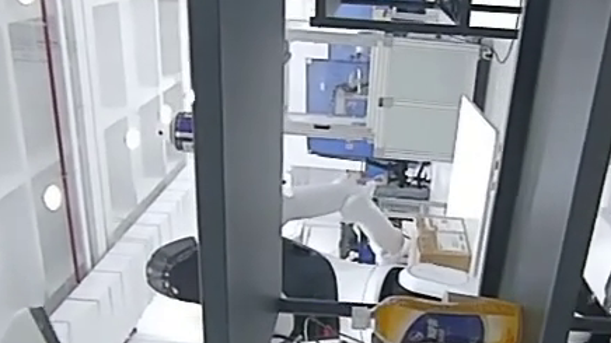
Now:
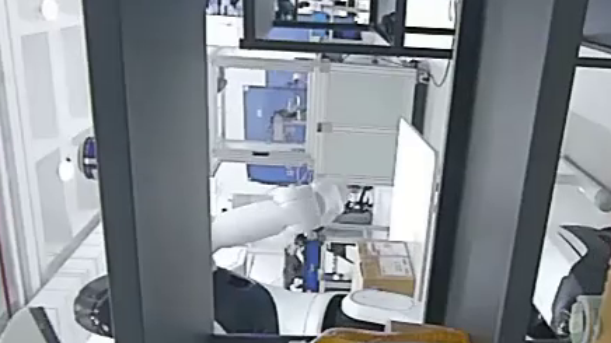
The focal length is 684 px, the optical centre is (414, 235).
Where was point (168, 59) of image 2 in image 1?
[253, 43]
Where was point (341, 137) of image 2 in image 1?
[402, 112]
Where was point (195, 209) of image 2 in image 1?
[270, 185]
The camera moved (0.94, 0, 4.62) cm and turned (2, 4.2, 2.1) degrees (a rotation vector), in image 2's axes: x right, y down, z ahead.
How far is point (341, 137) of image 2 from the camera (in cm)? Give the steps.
Match in image 1: (402, 112)
Lens distortion: small
With the camera's turn undone = (402, 112) rotated by (-2, -4.2, -2.1) degrees = (348, 137)
Shift in x = 348 - 341 = 7 px, too small to triangulate
Depth by eye ≈ 320.6 cm
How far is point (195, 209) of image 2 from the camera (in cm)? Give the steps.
Match in image 1: (270, 185)
Lens distortion: small
With the camera's turn undone = (270, 185) rotated by (-2, -4.2, -2.1) degrees = (216, 215)
Shift in x = 216 - 195 = 21 px
Pixels from centre = 216 - 414 = -198 px
Depth = (focal length * move right - pixels from centre * move ahead) / shift = (684 * 0.94 - (-198) * 4.62) / 21 = (642.96 - (-914.76)) / 21 = 1557.72 / 21 = 74.2 cm
